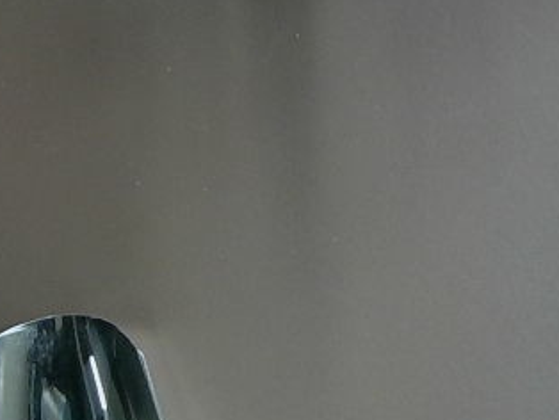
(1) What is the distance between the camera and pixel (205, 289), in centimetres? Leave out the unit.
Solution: 32
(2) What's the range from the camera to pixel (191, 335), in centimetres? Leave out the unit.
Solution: 32
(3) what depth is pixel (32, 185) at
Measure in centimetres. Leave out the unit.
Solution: 32
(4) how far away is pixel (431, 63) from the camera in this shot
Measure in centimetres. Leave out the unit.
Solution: 32
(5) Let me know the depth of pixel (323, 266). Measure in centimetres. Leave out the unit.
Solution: 32
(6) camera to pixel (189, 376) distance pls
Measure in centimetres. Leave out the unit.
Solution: 32
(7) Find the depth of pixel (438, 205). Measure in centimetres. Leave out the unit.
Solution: 32
